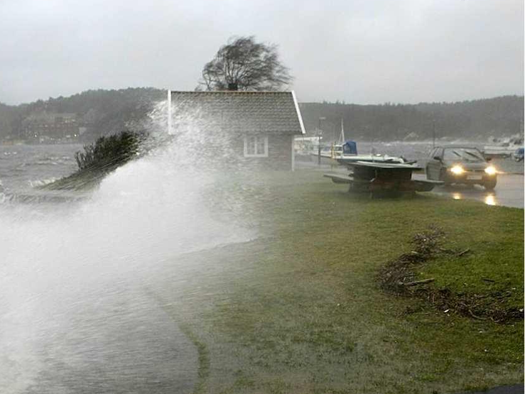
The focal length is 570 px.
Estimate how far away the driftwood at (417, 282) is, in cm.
575.4
